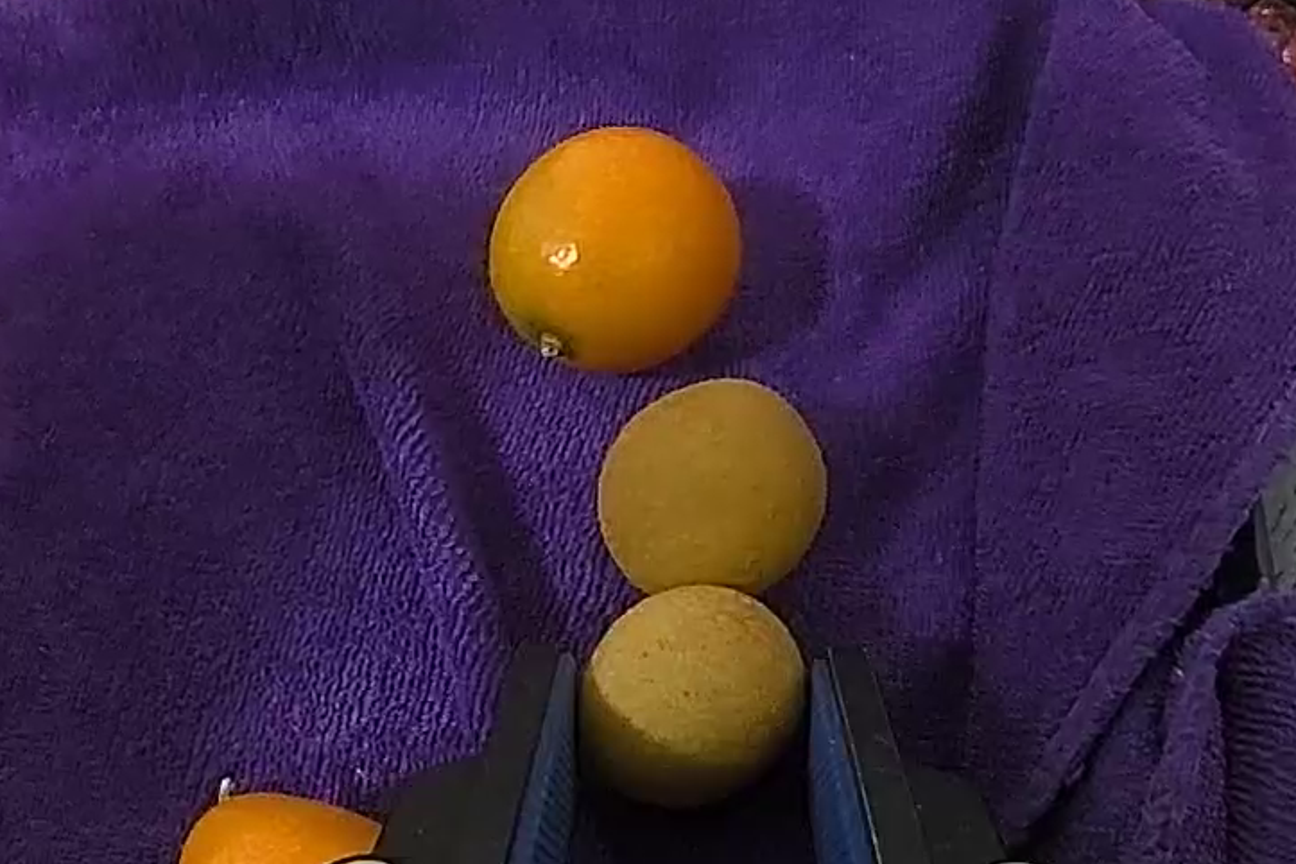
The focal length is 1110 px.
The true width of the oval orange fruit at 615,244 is 0.033 meters.
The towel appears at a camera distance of 0.155 meters.
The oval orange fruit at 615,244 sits 0.140 meters from the camera.
